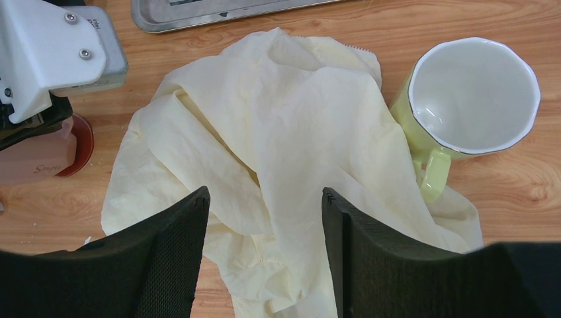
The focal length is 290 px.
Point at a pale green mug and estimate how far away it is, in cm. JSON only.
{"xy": [464, 107], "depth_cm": 26.3}
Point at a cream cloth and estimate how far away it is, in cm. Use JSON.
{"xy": [265, 125], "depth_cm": 22.2}
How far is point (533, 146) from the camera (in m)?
0.285
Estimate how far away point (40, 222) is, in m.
0.344
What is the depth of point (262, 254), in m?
0.249
